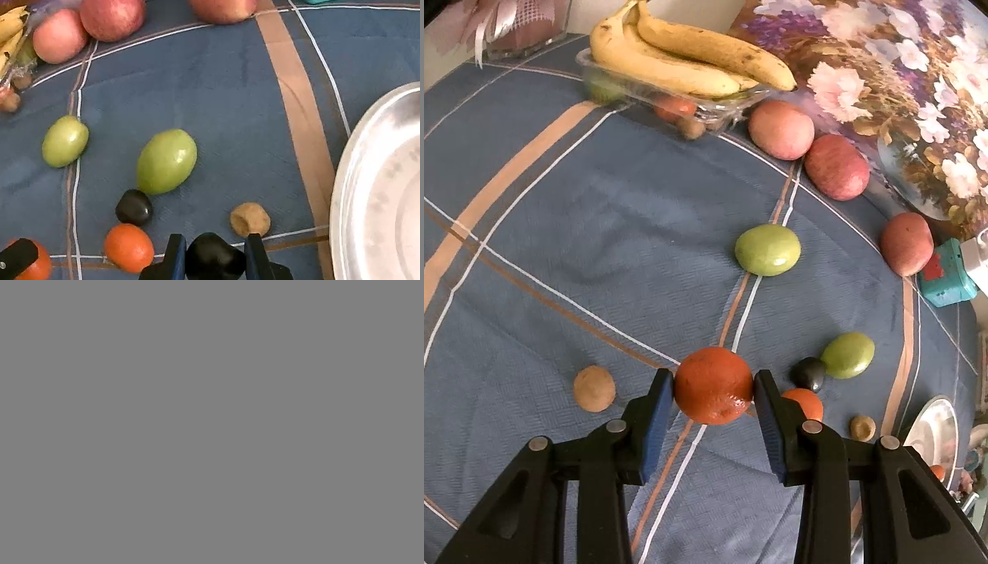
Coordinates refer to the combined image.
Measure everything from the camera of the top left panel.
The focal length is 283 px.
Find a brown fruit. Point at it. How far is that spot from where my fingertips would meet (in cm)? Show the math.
Where the fingertips would meet: pixel (213, 248), depth ≈ 12.9 cm
Brown fruit: pixel (250, 219), depth ≈ 18.0 cm
Ahead = object depth - fingertip depth = 18.0 - 12.9 = 5.1 cm
Right of the fingertips ≈ 2.4 cm
Down from the fingertips ≈ -0.5 cm
Distance = √(ahead² + right² + down²) = √(5.1² + 2.4² + (-0.5)²) = 5.7 cm
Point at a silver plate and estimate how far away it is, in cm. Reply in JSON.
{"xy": [364, 177], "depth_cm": 18.3}
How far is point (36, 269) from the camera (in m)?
0.163
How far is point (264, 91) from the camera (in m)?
0.225
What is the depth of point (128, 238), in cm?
18.2
